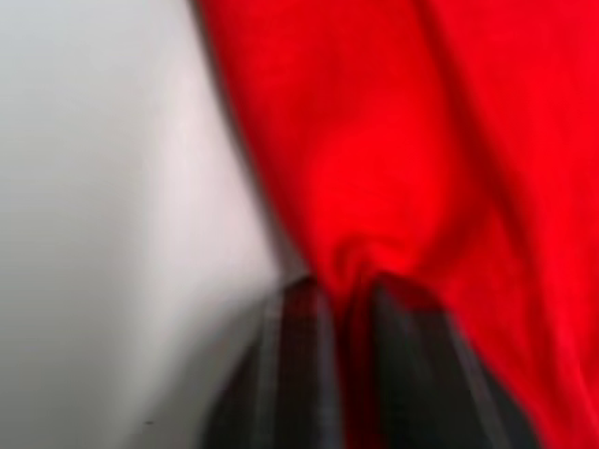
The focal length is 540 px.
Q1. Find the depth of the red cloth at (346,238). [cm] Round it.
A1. 9 centimeters.

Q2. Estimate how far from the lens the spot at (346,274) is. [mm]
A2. 93 millimeters.

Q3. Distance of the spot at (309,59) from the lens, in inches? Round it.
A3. 4 inches.

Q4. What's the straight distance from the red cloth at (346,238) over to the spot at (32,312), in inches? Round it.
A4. 2 inches.

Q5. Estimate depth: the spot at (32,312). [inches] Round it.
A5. 4 inches.

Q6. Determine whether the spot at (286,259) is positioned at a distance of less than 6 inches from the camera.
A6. Yes.

